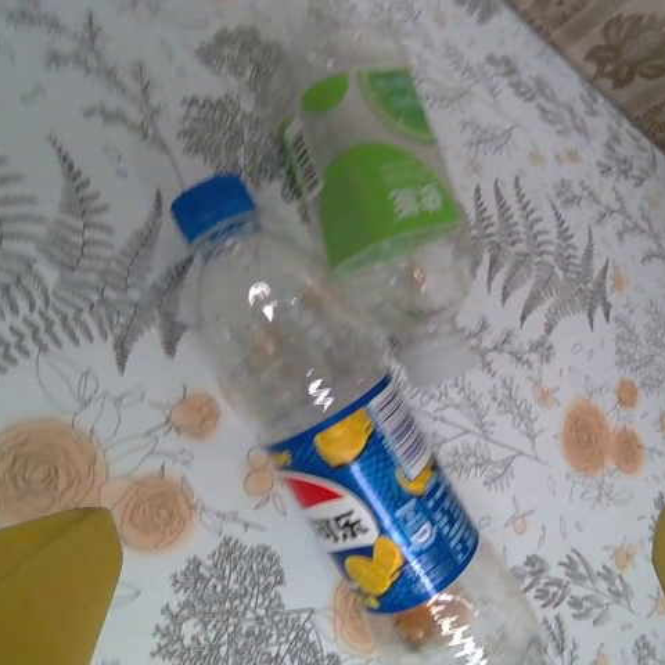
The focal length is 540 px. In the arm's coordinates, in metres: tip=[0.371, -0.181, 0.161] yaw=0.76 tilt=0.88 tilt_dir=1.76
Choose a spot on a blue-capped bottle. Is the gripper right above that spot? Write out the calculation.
Blue-capped bottle: at (331, 459)
Where the gripper would land: (187, 500)
Gap right in the image ≈ 0.036 m
Gap up in the image ≈ 0.014 m
Image right, in the arm's axes = (cos(yaw), sin(yaw)) = (cos(0.76), sin(0.76)) = (0.725, 0.689)
Image up, in the arm's axes = (-sin(yaw), cos(yaw)) = (-0.689, 0.725)
Move = gap right · image right + gap up · image up = 0.036 · (0.725, 0.689) + 0.014 · (-0.689, 0.725) = (0.016, 0.035) m
Target = tip + move = (0.371, -0.181) + (0.016, 0.035) = (0.387, -0.146) m
Length of the move = √(0.016² + 0.035²) = 0.038 m
Lined up (within 0.02 m)? 0.038 ≥ 0.02, so no
